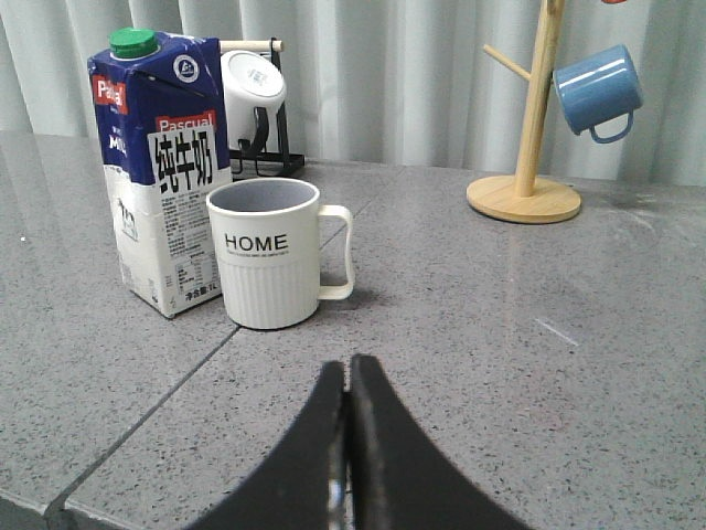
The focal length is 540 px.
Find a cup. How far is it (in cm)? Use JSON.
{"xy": [263, 218], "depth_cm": 36.6}
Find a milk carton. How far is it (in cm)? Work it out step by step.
Position in the image: (158, 85)
Opposite edges: (151, 31), (177, 311)
Span in pixels = √((177 − 151)² + (311 − 31)²) = 281 px
True span ≈ 20.3 cm
Depth = focal length × true span ÷ span in pixels = 540 × 20.3 ÷ 281 = 39.0 cm
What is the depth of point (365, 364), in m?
0.108
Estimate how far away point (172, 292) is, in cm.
41.9
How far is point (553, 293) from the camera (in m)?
0.450
